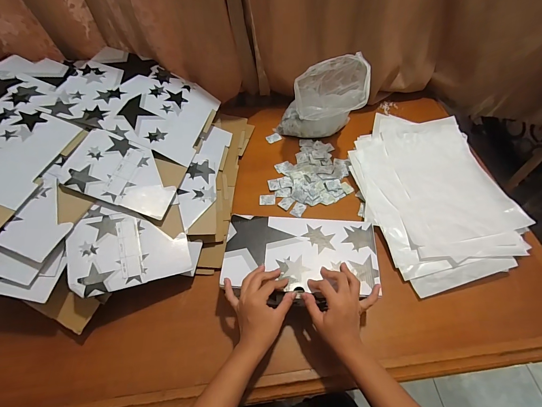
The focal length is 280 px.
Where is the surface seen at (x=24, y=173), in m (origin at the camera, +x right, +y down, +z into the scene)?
(-0.448, -0.055, 0.509)

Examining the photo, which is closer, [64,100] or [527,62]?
[64,100]

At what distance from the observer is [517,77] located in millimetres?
838

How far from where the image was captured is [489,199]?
66.1cm

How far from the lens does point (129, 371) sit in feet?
1.716

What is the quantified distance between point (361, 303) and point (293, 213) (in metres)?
0.276

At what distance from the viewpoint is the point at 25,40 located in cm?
70.6

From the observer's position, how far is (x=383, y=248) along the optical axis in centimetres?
62.0

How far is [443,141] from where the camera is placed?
75.6 centimetres

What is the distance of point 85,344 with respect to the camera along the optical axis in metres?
0.543

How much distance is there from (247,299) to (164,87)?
575 mm

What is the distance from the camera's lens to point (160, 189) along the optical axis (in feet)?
1.913

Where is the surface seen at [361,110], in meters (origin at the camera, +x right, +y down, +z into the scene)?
(0.285, -0.293, 0.888)

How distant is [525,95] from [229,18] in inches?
36.48

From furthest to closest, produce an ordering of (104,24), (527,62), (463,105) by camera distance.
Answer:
(463,105) → (527,62) → (104,24)

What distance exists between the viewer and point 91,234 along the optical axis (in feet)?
1.703

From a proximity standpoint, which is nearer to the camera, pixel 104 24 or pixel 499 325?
pixel 499 325

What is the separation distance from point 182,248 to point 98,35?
0.624 metres

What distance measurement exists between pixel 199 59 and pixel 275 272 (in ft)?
2.002

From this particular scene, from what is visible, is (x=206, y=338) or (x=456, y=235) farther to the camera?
(x=456, y=235)

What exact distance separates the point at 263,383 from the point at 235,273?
0.201 metres

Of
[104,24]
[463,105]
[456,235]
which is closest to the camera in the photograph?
[456,235]

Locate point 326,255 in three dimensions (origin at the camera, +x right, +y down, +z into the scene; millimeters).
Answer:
(103, 96, 517)
